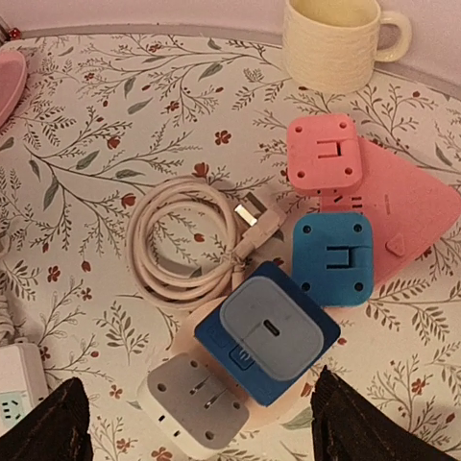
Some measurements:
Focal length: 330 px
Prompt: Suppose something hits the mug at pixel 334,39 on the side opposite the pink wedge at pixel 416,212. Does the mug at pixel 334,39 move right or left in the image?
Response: Right.

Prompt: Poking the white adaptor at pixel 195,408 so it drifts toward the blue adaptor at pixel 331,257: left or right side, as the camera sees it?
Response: Left.

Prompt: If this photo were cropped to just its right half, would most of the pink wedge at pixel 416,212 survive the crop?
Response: Yes.

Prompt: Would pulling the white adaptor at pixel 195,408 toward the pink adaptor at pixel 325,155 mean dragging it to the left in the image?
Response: No.

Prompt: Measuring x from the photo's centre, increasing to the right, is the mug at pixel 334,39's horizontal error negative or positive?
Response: Positive.

